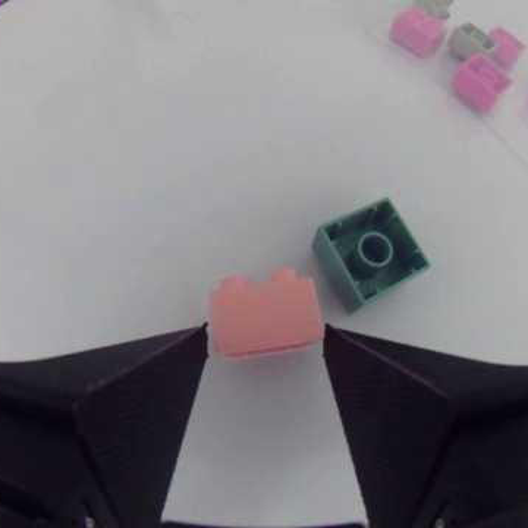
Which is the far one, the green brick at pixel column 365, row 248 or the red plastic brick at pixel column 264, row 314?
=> I think the green brick.
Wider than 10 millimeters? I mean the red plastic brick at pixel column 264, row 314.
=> yes
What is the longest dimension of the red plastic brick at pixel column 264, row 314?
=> I'd guess 3.2 centimeters.
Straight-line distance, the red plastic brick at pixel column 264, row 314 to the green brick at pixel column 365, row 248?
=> About 5.0 centimeters apart.
